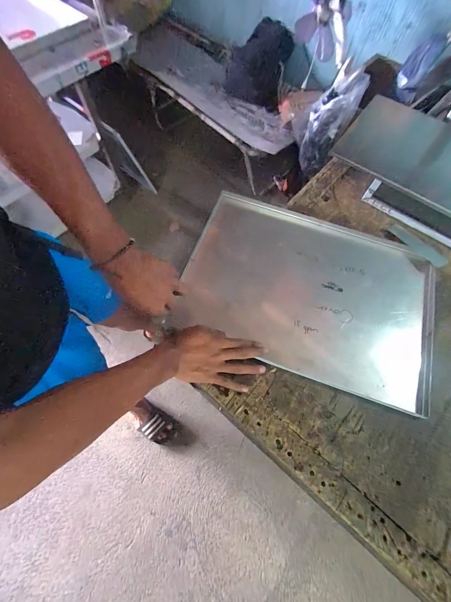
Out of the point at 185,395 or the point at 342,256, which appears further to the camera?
the point at 185,395

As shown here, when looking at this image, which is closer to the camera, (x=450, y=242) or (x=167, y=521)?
(x=450, y=242)

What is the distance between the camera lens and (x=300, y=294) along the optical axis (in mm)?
552

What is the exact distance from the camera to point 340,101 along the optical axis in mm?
1045

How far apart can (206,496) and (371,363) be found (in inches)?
37.21

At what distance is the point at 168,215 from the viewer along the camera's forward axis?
161.5 centimetres

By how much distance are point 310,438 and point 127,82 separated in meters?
2.141

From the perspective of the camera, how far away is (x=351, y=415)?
464mm

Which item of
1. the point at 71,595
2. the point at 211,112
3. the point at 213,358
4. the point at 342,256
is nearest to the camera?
the point at 213,358

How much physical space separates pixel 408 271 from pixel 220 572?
1.198m

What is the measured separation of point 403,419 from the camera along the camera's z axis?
0.468m

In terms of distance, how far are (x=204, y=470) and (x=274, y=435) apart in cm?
82.2

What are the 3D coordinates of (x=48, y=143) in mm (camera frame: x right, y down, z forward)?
(-195, -174, 296)

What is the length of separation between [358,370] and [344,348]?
0.153ft

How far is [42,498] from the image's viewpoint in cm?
105.0

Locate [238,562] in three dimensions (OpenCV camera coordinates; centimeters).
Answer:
(4.7, 96.8, 99.3)

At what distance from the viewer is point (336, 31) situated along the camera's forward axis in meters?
1.061

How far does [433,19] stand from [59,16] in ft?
5.117

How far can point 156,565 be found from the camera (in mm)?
980

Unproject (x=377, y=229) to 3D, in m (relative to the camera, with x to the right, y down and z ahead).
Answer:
(0.356, -0.168, 0.628)

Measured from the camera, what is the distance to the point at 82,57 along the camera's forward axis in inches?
38.95

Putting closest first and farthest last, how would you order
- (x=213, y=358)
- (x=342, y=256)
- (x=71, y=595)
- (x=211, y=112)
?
(x=213, y=358) → (x=342, y=256) → (x=71, y=595) → (x=211, y=112)
